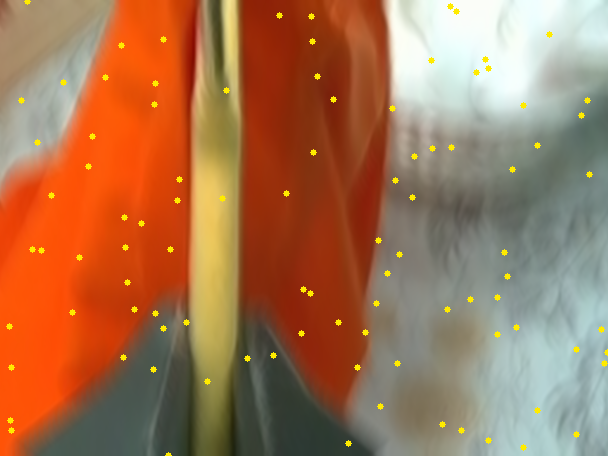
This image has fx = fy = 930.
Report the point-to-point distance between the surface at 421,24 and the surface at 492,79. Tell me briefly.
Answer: Straight line: 7.2 centimeters.
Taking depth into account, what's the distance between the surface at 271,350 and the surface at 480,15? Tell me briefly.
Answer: About 42.4 centimeters.
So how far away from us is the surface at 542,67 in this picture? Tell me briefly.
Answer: Roughly 45.1 centimeters.
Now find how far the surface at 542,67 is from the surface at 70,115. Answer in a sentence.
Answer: The distance is about 28.3 centimeters.
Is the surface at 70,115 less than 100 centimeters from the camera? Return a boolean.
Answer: true
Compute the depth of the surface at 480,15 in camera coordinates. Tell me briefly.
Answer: Looks like 51.2 centimeters.
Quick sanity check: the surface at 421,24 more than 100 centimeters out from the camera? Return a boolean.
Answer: false
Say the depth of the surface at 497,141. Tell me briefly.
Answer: 44.2 centimeters.
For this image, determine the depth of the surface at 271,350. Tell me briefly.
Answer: Around 12.1 centimeters.
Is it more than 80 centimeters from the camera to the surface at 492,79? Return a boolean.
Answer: false
